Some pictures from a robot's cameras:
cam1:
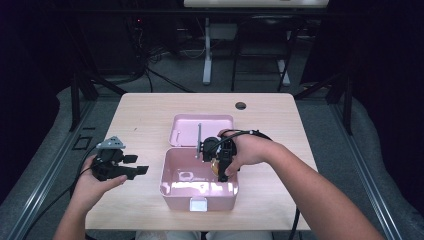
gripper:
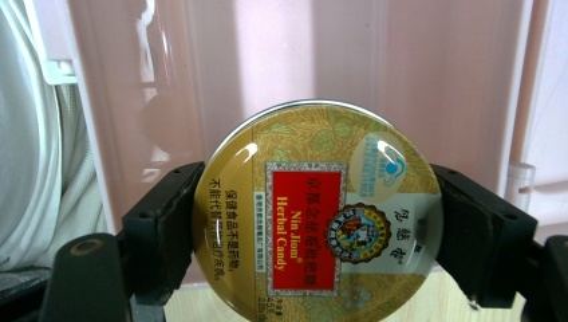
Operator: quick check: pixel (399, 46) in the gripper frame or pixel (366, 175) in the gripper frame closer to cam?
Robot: Pixel (366, 175) in the gripper frame
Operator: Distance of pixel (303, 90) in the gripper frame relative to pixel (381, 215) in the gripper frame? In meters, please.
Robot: 0.168 m
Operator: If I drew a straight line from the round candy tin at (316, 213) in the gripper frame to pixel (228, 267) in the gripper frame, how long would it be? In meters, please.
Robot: 0.026 m
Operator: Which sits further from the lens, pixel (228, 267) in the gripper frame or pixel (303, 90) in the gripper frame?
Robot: Pixel (303, 90) in the gripper frame
